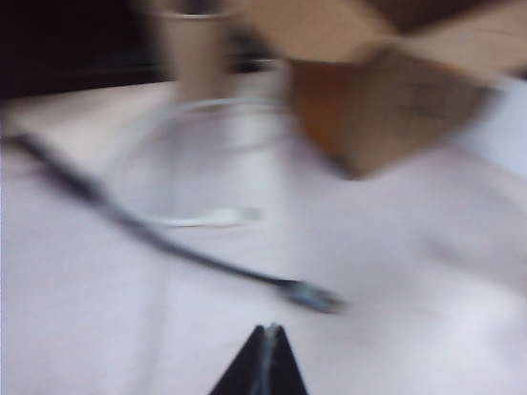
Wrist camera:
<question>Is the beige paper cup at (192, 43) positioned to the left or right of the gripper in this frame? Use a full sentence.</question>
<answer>To center on the beige paper cup at (192, 43), the arm must translate left.</answer>
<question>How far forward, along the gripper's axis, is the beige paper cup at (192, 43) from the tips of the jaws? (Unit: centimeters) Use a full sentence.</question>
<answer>Along the gripper's pointing direction, the beige paper cup at (192, 43) lies ahead of the fingertips by 29.0 centimeters.</answer>
